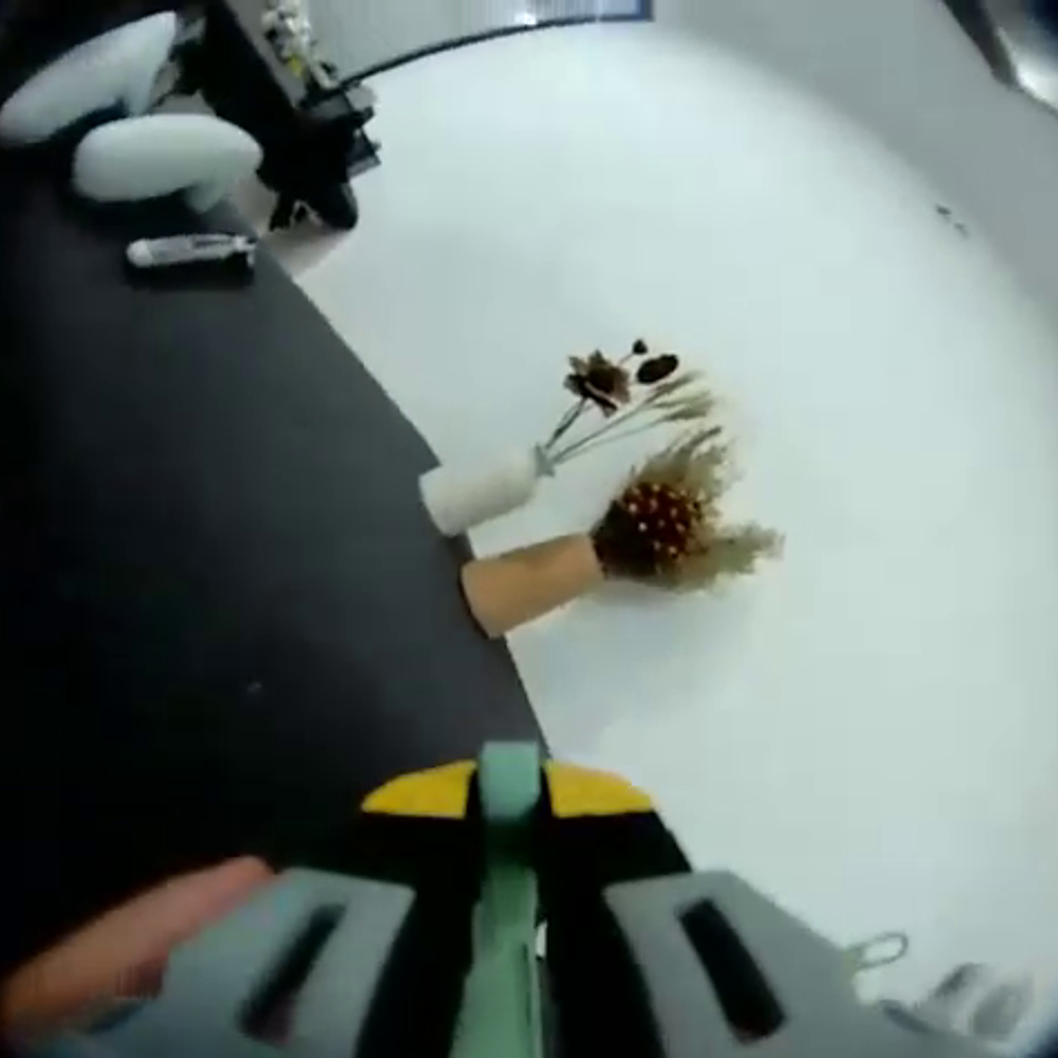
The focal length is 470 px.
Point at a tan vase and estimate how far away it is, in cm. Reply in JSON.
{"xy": [512, 590], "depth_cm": 46.8}
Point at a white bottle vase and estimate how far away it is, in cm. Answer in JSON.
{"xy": [467, 496], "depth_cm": 47.6}
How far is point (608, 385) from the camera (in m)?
0.426
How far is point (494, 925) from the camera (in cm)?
9.4
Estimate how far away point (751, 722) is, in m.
0.526
